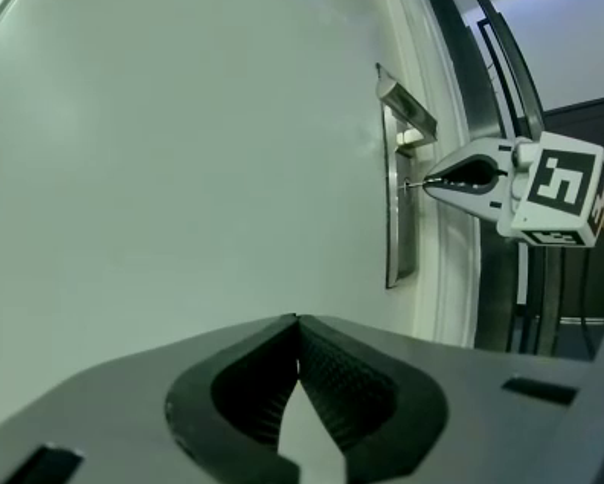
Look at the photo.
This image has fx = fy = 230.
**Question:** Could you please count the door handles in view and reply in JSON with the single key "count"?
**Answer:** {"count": 1}

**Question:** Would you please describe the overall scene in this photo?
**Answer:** A close view shows a large, pale, greenish-white door with metal hardware near its edge. At the bottom are the dark-tipped jaws of a gripper, and on the right another white gripper with black-and-white square markers reaches towards the hardware. Dark frames and part of a room are visible behind it on the right.

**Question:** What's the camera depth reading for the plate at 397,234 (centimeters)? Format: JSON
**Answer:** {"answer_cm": 28.9}

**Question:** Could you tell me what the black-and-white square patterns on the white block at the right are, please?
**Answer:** Fiducial markers

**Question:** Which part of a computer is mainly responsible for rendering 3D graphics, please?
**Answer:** The graphics processor (GPU)

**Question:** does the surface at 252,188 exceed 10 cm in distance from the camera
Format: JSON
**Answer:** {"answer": true}

